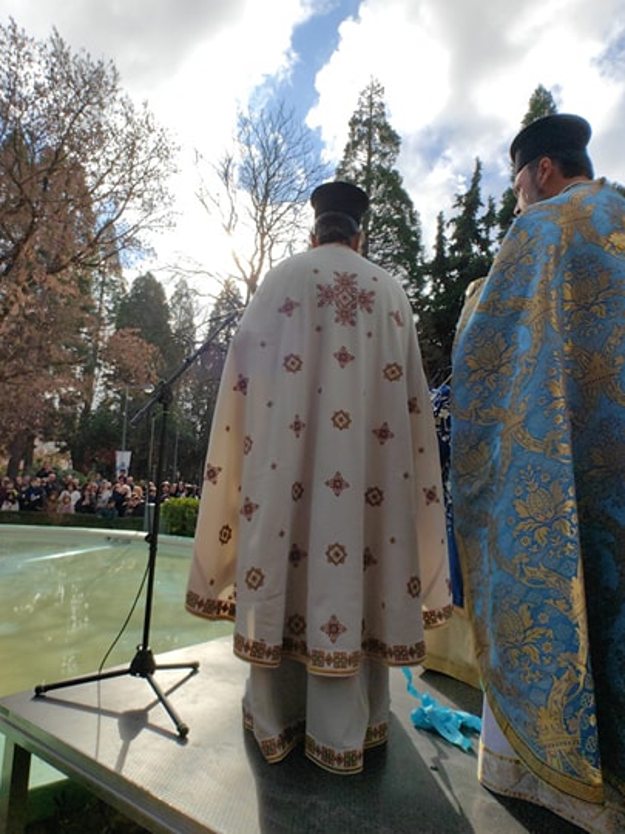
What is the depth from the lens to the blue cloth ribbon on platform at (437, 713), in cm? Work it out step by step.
Opposite edges: (402, 673), (481, 726)
Real span across the line of sight ≈ 26.9 cm
Span in the image = √((481 − 402)² + (726 − 673)²) = 95 px
Focal length ≈ 540 px
Distance from the camera = focal length × real span ÷ span in the image = 540 × 26.9 ÷ 95 = 152.9 cm
